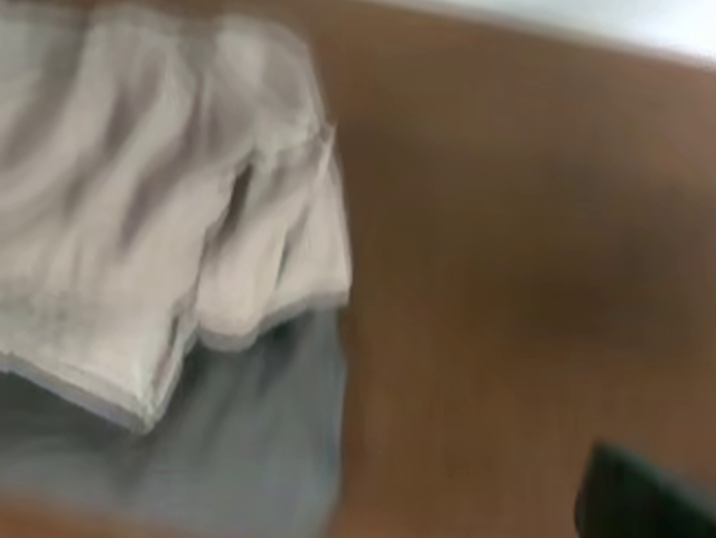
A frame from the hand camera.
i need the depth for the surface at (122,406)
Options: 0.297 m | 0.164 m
0.297 m
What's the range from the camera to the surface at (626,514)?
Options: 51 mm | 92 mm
92 mm
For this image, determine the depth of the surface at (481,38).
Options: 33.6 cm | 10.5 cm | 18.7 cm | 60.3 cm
60.3 cm
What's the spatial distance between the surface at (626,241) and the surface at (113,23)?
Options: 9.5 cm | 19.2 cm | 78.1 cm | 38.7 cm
38.7 cm
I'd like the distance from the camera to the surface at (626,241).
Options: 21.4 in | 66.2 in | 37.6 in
21.4 in
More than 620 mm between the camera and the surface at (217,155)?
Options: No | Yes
No
